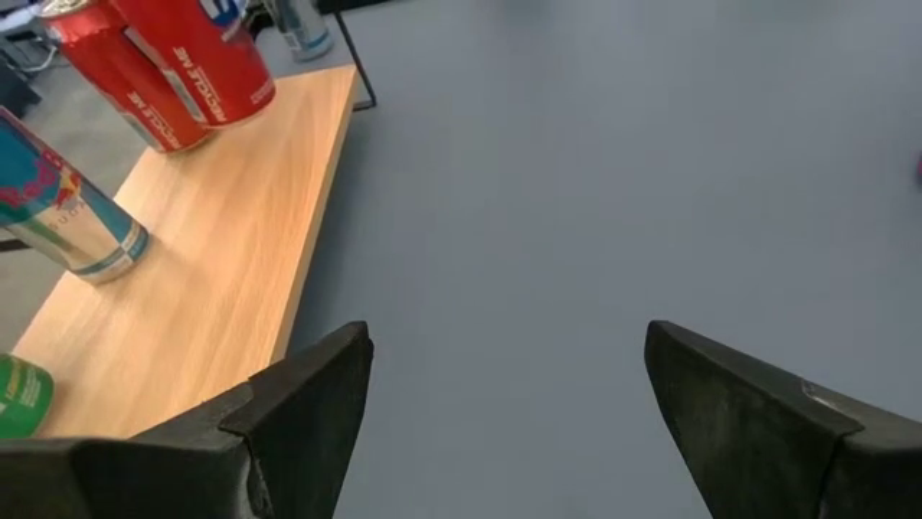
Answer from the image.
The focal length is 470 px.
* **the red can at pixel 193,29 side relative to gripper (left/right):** left
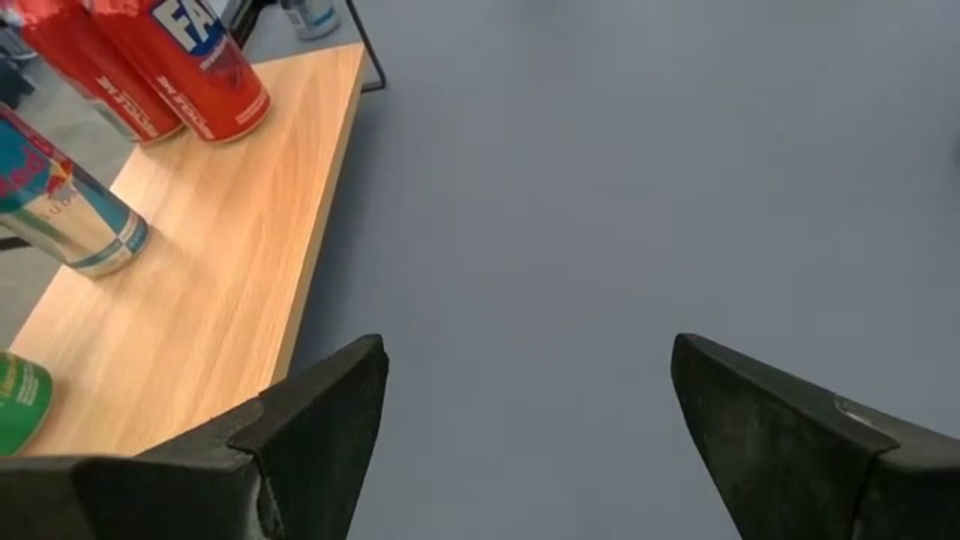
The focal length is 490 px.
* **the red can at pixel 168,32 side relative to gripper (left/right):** left
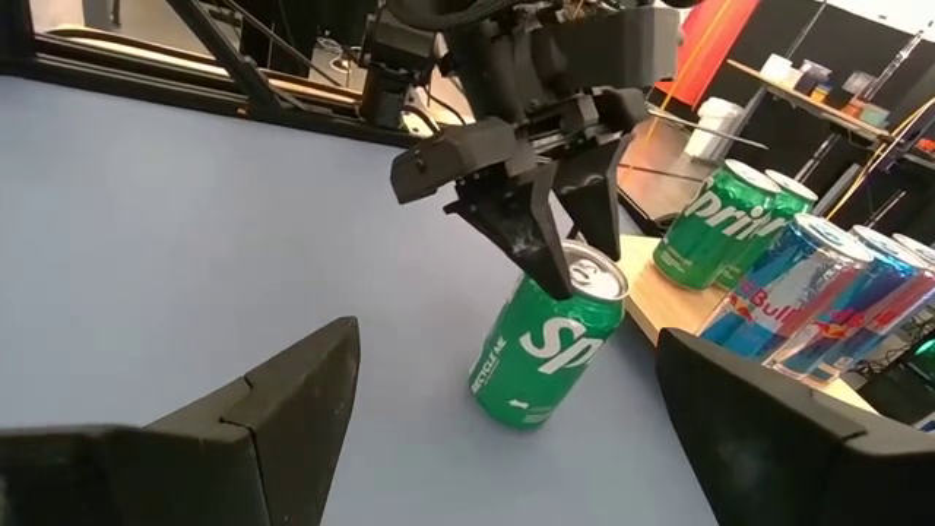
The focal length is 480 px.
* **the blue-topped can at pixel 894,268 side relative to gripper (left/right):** right
